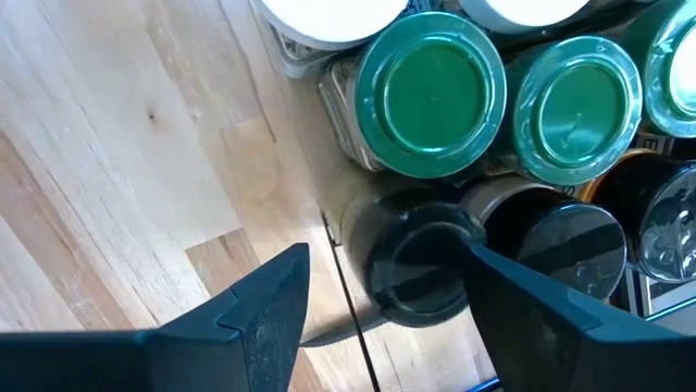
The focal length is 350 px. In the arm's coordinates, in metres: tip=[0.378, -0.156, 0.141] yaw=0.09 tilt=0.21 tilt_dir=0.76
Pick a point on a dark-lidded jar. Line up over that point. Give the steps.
Dark-lidded jar: at (423, 271)
Where the gripper would land: (389, 256)
Error right in the image ~ 0.011 m
Error up in the image ~ -0.005 m
Image right, in the arm's axes = (cos(yaw), sin(yaw)) = (cos(0.09), sin(0.09)) = (0.996, 0.090)
Image up, in the arm's axes = (-sin(yaw), cos(yaw)) = (-0.090, 0.996)
Move = error right * image right + error up * image up = 0.011 * (0.996, 0.090) + (-0.005) * (-0.090, 0.996) = (0.011, -0.004) m
New position = tip + move = (0.378, -0.156) + (0.011, -0.004) = (0.389, -0.160) m
Length of the move = sqrt(0.011**2 + (-0.004)**2) = 0.012 m
Already lined up (within 0.02 m)? 0.012 < 0.02, so yes
